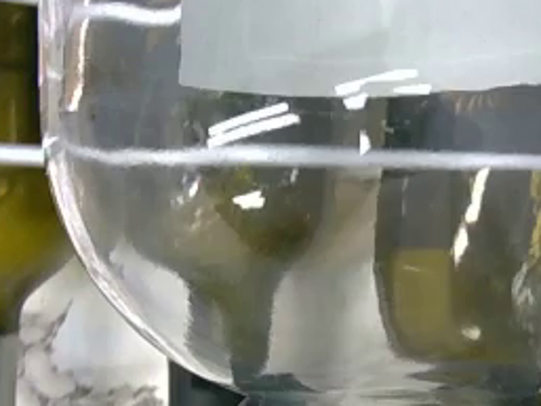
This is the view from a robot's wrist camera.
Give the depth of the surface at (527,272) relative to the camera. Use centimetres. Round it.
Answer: It's about 10 cm away.
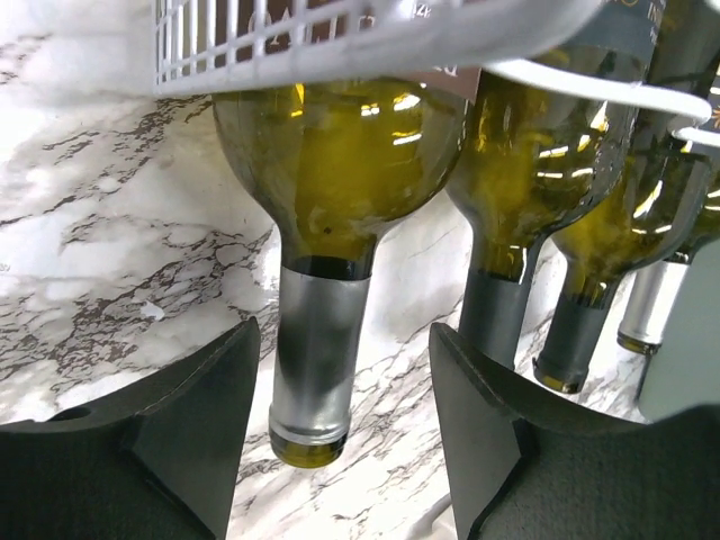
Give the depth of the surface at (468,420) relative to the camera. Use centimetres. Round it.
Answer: It's about 9 cm away.
